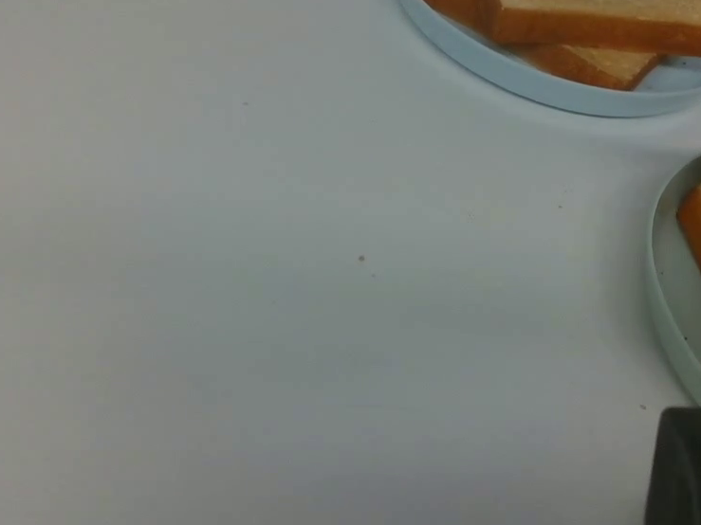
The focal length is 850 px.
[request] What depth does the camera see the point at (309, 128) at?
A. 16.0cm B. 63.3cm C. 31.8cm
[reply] C
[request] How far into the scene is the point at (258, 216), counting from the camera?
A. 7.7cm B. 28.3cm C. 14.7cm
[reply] B
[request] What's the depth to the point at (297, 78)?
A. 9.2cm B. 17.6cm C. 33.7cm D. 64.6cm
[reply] C
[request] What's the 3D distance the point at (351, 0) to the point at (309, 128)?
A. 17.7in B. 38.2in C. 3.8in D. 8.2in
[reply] C
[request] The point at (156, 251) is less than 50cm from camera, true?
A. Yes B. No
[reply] A
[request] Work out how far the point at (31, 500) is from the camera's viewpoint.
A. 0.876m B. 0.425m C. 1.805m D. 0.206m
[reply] D
